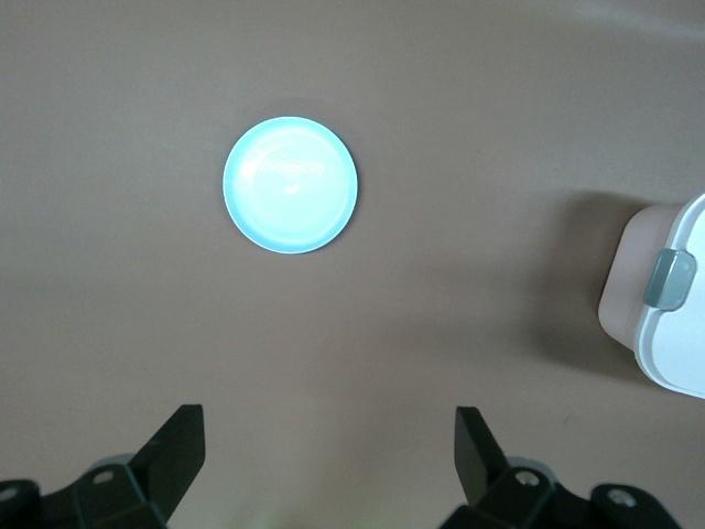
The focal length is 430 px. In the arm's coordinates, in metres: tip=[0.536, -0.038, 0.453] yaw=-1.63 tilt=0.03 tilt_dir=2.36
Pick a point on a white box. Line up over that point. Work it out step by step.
White box: pixel (662, 303)
Spot straight below the gripper: (355, 277)
Gap right in the picture ≈ 0.334 m
Gap up in the picture ≈ -0.014 m
Picture right, in the arm's axes = (cos(yaw), sin(yaw)) = (cos(-1.63), sin(-1.63)) = (-0.059, -0.998)
Picture up, in the arm's axes = (-sin(yaw), cos(yaw)) = (0.998, -0.059)
Move = gap right · picture right + gap up · picture up = 0.334 · (-0.059, -0.998) + (-0.014) · (0.998, -0.059) = (-0.034, -0.333) m
New position = tip + move = (0.536, -0.038) + (-0.034, -0.333) = (0.502, -0.371) m
Length of the move = √((-0.034)² + (-0.333)²) = 0.335 m
Lined up before the move (within 0.02 m)? 0.335 ≥ 0.02, so no
